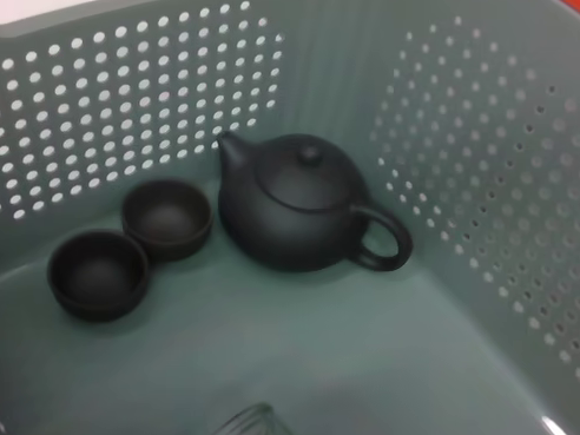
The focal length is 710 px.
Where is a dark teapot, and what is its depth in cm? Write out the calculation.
Location: (296, 209)
Edges: (315, 137), (315, 269)
Apparent size = 269 - 137 = 132 px
True size ~ 7.1 cm
Depth = focal length * true size / apparent size = 710 * 7.1 / 132 = 38.2 cm
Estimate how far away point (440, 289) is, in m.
0.39
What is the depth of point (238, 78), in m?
0.37
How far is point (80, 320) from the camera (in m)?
0.35
